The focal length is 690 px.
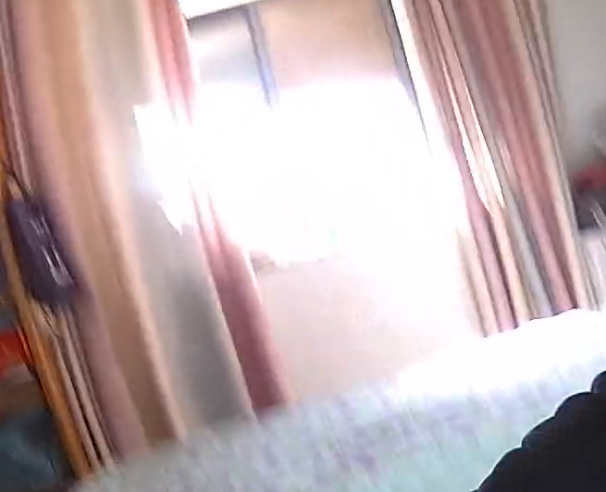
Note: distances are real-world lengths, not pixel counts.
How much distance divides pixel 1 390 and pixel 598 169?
237.5 cm

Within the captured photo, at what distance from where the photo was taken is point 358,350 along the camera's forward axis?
266.9 centimetres

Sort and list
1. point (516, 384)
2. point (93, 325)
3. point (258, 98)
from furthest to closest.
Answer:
point (258, 98)
point (93, 325)
point (516, 384)

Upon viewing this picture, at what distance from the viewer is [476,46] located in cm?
265.7

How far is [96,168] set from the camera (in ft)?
8.243

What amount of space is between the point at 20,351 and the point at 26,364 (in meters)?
0.048

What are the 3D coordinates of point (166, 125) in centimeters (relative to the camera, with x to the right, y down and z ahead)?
(-53.2, -46.3, 257.3)

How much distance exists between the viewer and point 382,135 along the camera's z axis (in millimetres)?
3312

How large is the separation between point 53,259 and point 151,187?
0.455 meters

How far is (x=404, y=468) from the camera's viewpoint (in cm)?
100.1

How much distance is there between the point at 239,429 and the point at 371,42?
2.320 m

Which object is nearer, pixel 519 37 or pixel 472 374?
pixel 472 374

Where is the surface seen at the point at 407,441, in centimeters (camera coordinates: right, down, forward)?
(17.4, 33.3, 113.1)

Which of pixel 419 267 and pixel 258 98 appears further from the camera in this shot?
pixel 258 98

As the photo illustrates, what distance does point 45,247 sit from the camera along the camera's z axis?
2.354m

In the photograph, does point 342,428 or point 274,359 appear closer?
point 342,428

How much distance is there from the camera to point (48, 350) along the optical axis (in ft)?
7.456

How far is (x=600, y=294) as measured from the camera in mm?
2471

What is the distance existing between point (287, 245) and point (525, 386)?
171.5 cm

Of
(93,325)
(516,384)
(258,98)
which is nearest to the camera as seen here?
(516,384)

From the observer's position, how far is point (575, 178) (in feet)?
8.559

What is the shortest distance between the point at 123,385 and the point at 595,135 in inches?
83.06

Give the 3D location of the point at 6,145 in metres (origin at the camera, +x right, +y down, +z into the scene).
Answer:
(-1.150, -0.413, 2.462)
